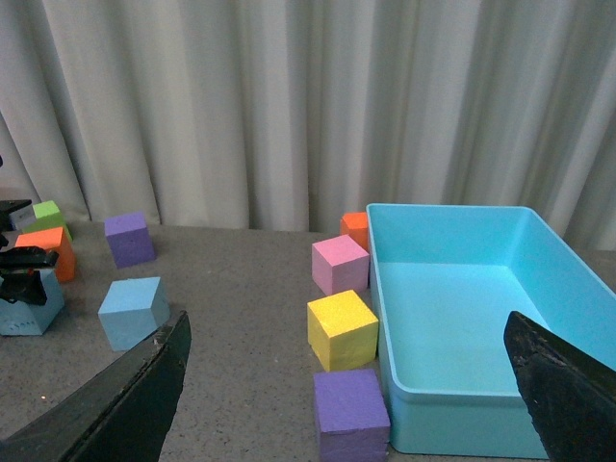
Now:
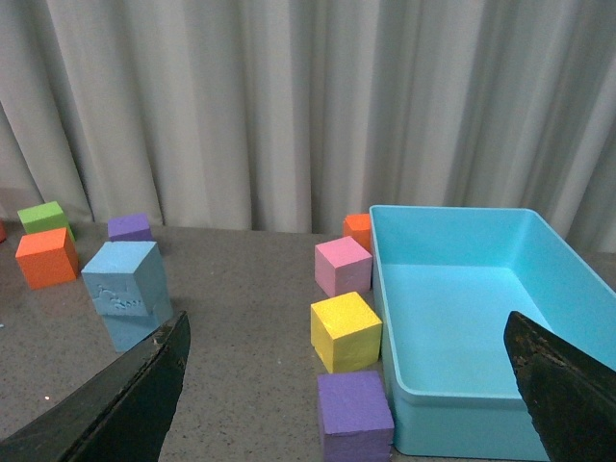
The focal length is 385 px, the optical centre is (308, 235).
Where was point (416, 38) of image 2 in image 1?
[413, 37]
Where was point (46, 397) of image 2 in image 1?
[43, 397]
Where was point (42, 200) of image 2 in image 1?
[39, 200]
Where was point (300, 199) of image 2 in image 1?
[298, 198]
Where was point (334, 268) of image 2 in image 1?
[331, 266]
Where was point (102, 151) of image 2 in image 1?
[99, 150]
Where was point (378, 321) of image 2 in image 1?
[375, 320]
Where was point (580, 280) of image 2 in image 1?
[577, 278]
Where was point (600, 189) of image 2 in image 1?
[597, 187]
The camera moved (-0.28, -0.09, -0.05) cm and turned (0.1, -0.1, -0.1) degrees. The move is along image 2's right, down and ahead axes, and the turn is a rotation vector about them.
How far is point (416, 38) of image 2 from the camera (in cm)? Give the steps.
Same point in image 1: (413, 37)
Lens distortion: small
Corrected for the turn = (413, 37) rotated by (-0.1, 0.1, 0.1) degrees = (414, 38)
Disparity in x = 414 - 416 = -2 px, too small to triangulate
Depth ≈ 58.5 cm
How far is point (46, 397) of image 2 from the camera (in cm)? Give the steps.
Same point in image 1: (43, 397)
Lens distortion: small
Corrected for the turn = (43, 397) rotated by (-0.1, 0.1, 0.1) degrees = (44, 397)
Disparity in x = 44 - 46 = -2 px, too small to triangulate
Depth ≈ 40.6 cm
